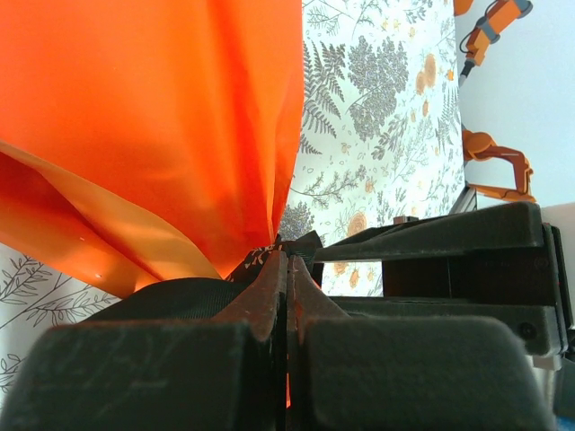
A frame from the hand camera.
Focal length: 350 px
The side offset from the fingertips to the ribbon at (175, 291) works out to 0.048 meters left.
From the hand's current position, the orange paper at (153, 117) is to the left.
Only counting the approach direction, the orange paper at (153, 117) is forward of the fingertip plane by 0.065 meters.
